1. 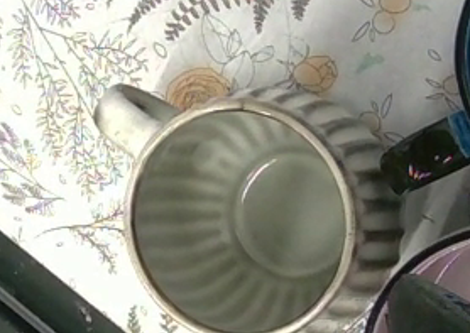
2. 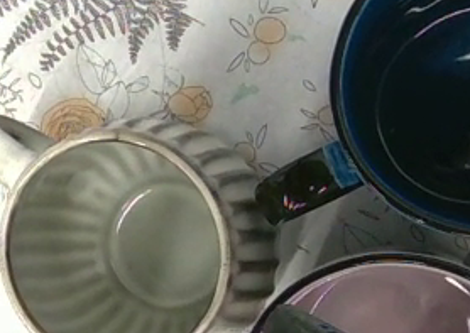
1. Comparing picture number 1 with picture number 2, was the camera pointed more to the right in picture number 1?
No
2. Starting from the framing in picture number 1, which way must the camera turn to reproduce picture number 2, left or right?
Right
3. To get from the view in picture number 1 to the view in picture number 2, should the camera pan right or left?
Right
